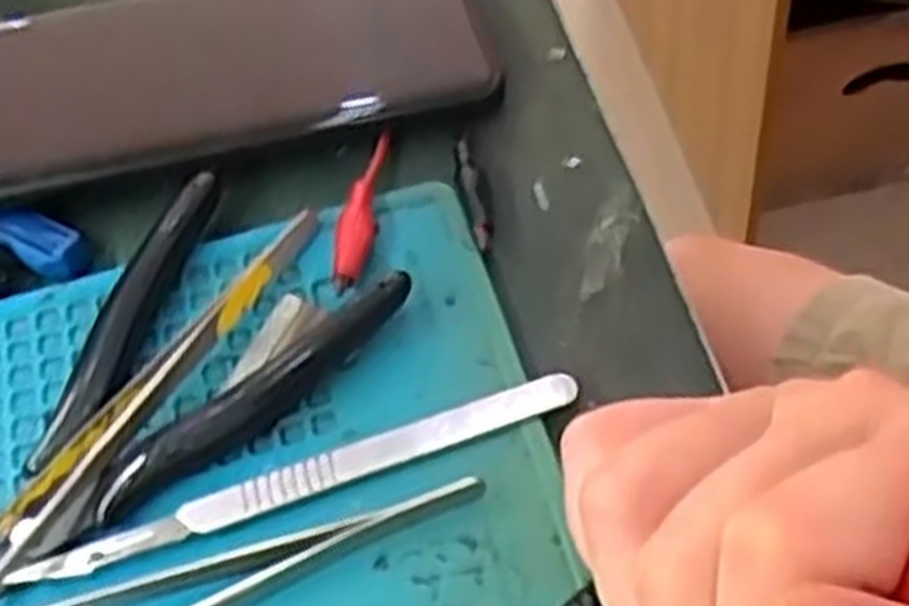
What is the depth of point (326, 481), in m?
0.282
